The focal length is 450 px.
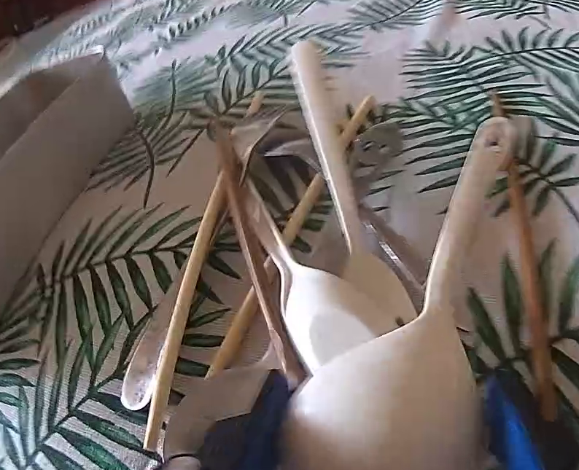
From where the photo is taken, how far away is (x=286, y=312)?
5.54 inches

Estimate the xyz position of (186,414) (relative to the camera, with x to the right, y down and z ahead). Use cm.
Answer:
(-3.5, 5.5, 13.1)

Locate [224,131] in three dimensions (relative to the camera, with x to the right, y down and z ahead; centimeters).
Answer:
(-3.4, -5.3, 22.6)

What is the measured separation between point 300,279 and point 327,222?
44 mm

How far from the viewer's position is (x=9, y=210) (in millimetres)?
204

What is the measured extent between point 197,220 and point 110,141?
119 mm

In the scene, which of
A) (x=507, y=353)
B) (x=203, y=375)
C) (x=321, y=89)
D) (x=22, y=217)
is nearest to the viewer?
(x=507, y=353)

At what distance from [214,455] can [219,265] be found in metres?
0.102

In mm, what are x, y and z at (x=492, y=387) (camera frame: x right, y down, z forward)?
(48, 37, 96)

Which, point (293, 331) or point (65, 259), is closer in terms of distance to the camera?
point (293, 331)

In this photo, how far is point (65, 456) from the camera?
0.139m

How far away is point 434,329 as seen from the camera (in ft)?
0.355

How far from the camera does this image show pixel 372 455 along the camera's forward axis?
86 mm

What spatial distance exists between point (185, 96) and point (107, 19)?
0.423 metres

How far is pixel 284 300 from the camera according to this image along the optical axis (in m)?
0.147

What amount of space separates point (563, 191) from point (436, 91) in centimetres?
9.6

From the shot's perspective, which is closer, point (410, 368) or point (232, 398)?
point (410, 368)

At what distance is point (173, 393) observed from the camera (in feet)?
0.477

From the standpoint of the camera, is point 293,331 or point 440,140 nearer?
point 293,331

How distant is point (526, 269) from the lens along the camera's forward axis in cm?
14.0

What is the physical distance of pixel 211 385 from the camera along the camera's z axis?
0.454ft

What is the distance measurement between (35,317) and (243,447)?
15.8 cm

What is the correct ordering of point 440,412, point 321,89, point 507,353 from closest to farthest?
point 440,412 < point 507,353 < point 321,89
